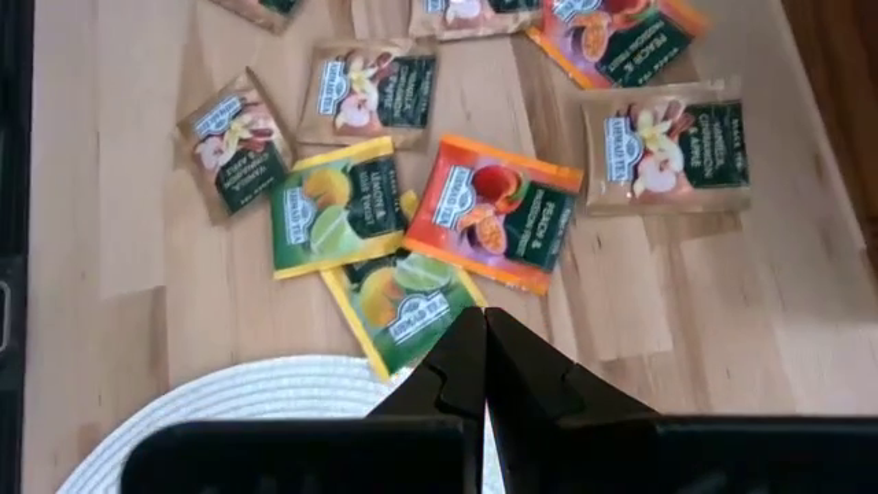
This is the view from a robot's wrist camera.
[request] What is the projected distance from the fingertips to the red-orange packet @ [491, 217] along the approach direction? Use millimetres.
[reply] About 121 millimetres
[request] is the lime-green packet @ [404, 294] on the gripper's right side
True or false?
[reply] False
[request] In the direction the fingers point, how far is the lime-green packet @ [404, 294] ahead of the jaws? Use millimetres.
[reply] About 106 millimetres
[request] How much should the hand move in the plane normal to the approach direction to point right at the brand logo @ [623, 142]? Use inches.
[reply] Right by 3.1 inches and up by 1.1 inches
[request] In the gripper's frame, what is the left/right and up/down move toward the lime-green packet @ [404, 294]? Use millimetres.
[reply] Left by 33 millimetres and down by 46 millimetres
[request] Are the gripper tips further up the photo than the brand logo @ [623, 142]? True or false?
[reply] False
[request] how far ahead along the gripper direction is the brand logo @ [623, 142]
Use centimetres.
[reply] About 13.2 centimetres
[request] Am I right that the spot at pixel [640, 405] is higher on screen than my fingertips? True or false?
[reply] False
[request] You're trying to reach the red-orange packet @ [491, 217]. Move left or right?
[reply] Right
